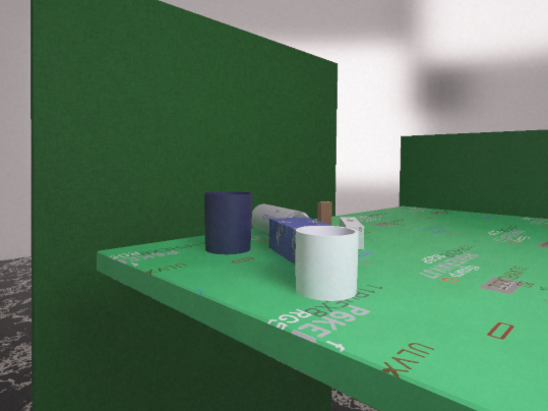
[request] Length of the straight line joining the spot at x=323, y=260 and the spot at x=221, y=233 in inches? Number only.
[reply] 8.6
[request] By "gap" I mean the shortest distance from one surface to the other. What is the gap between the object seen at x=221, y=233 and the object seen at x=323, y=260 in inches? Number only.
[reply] 6.1
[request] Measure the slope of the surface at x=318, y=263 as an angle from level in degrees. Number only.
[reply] 89
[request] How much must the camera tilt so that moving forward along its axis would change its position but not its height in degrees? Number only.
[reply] 6
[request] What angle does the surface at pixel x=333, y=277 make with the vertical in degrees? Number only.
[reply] 1
